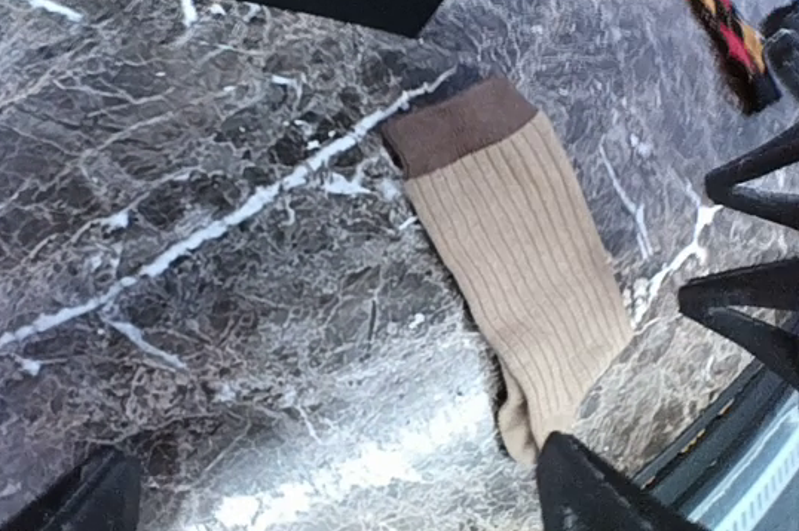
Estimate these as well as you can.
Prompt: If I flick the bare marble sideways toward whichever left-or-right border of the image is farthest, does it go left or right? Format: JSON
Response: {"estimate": "right"}

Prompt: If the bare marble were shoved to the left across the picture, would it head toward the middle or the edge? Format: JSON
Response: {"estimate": "the edge"}

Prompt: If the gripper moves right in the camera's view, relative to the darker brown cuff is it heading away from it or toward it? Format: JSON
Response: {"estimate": "toward it"}

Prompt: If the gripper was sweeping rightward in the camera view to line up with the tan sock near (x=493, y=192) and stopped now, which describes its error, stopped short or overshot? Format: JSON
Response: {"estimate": "stopped short"}

